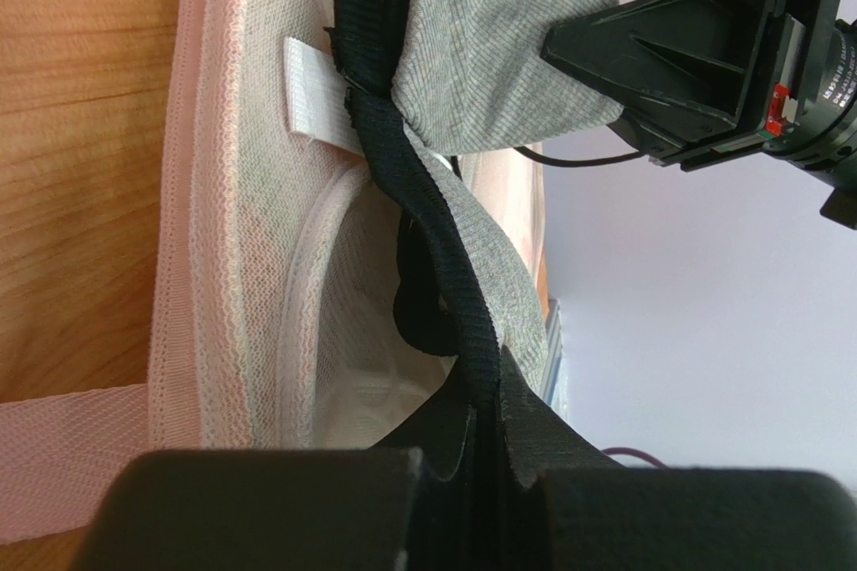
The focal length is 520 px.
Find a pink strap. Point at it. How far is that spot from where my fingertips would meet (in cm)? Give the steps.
Where the fingertips would meet: pixel (486, 356), depth ≈ 14.9 cm
Pink strap: pixel (56, 442), depth ≈ 8.4 cm
Forward = object depth − fingertip depth = 8.4 − 14.9 = -6.5 cm
Right of the fingertips ≈ -7.1 cm
Down from the fingertips ≈ 0.6 cm
Distance = √(forward² + right² + down²) = √((-6.5)² + (-7.1)² + 0.6²) = 9.6 cm
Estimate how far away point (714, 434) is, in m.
0.670
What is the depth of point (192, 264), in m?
0.089
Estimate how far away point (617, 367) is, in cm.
64.8
